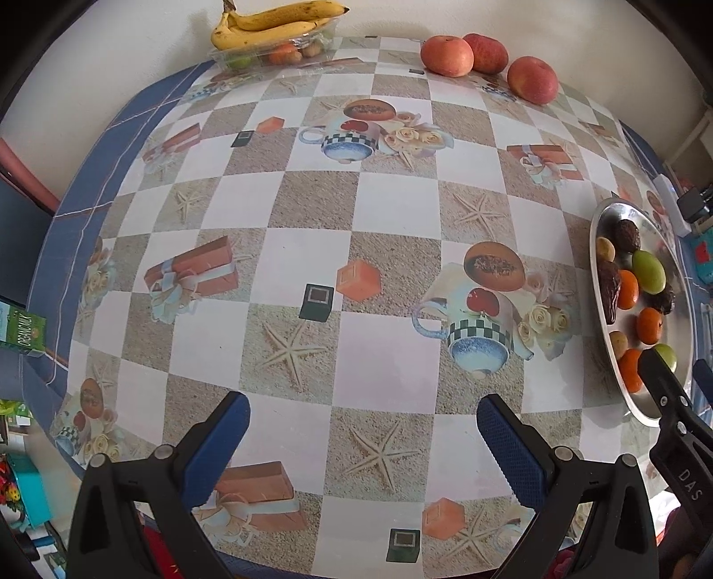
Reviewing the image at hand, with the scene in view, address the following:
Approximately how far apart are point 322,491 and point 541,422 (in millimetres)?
165

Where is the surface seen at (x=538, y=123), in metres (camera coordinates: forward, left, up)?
(0.228, -0.223, 0.240)

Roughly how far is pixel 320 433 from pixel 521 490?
130 mm

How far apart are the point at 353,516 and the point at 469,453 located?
3.55 inches

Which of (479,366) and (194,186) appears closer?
(479,366)

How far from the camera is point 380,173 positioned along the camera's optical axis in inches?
8.32

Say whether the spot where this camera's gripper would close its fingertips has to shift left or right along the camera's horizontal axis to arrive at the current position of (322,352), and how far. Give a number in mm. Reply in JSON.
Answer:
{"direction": "left", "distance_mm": 25}

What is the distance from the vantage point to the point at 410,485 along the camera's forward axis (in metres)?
0.153

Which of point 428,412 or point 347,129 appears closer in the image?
point 428,412

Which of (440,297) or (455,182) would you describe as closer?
(440,297)

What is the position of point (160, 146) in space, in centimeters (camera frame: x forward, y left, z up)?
(23.6, 26.4, 22.0)

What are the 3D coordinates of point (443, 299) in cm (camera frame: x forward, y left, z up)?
(18.5, -5.7, 1.0)

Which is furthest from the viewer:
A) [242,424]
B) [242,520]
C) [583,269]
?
[583,269]

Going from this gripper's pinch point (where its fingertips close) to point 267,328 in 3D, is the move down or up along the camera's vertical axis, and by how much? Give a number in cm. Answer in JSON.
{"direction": "up", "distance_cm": 2.4}

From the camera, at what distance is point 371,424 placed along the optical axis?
0.544 ft

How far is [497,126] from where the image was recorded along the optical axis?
0.223 m

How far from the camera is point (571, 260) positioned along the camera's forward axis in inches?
7.56

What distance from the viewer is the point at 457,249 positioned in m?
0.194

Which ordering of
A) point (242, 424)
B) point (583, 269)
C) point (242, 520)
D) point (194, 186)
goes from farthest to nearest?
1. point (194, 186)
2. point (583, 269)
3. point (242, 520)
4. point (242, 424)

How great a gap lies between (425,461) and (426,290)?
0.383ft

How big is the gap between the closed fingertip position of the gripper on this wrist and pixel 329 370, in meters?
0.049

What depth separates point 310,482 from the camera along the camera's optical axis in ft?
0.508

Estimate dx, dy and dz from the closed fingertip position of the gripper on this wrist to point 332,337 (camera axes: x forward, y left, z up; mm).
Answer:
(49, 19, 19)

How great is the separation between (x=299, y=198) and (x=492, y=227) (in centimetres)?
16.0

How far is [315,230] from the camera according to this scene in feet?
0.651

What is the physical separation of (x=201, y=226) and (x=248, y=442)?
0.597 feet

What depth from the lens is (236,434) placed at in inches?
3.55
